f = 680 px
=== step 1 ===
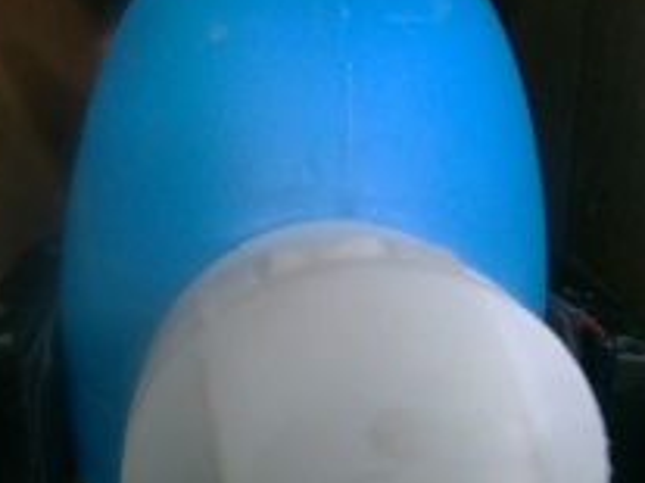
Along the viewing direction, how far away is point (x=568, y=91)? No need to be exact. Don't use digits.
ninety-two millimetres

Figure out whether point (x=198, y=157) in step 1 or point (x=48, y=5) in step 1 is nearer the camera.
point (x=198, y=157) in step 1

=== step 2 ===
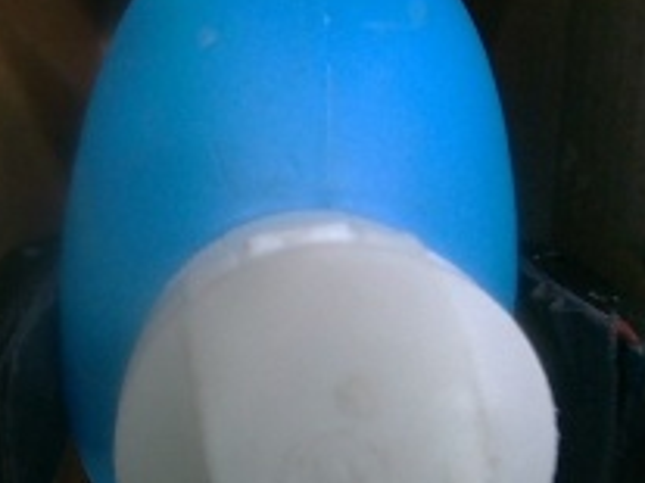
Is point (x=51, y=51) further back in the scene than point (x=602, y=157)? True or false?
true

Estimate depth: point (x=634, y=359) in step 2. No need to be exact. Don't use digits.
seventy-two millimetres

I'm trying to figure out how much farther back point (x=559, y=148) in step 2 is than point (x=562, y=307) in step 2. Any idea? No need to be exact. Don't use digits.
twenty-four millimetres

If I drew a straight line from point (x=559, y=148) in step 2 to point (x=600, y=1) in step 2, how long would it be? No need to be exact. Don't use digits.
twenty millimetres

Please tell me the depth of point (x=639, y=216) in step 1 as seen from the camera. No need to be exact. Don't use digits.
seventy-five millimetres

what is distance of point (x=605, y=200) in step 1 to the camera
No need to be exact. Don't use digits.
eighty-one millimetres

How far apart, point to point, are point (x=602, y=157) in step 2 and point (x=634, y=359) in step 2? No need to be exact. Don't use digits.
thirty-five millimetres

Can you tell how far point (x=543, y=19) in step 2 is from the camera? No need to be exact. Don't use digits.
one hundred ten millimetres

